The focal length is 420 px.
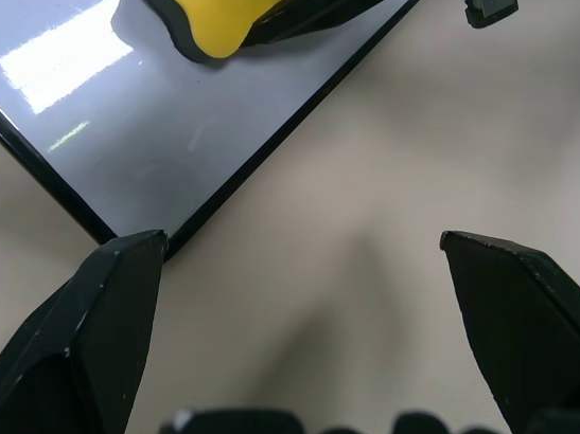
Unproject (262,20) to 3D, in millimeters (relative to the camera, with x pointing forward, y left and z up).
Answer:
(125, 8, 60)

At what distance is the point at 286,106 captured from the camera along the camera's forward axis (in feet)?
0.532

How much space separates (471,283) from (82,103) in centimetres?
11.0

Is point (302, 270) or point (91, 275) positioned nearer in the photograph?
point (91, 275)

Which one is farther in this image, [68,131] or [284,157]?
[284,157]

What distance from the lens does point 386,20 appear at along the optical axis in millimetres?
202

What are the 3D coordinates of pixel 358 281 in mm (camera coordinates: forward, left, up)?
(141, -23, -21)

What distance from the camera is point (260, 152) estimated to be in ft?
0.509

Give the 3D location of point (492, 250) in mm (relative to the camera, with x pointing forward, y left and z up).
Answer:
(84, -40, -7)

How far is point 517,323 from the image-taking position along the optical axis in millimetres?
75

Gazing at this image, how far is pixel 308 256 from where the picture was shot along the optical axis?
0.141 meters

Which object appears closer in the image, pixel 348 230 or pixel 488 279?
pixel 488 279

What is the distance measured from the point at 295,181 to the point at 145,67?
0.064 m

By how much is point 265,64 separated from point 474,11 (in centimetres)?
7.0

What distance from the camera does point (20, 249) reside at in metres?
0.117

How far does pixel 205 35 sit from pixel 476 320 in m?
0.108

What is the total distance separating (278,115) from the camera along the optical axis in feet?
0.524

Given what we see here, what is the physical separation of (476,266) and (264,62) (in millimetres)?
104

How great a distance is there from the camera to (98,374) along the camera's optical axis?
0.204 ft

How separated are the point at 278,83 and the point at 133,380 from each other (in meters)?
0.118

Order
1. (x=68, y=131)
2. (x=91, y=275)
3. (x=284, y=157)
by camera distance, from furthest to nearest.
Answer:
1. (x=284, y=157)
2. (x=68, y=131)
3. (x=91, y=275)

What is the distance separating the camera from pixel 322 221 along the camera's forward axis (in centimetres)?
14.8

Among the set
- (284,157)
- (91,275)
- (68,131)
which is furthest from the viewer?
(284,157)
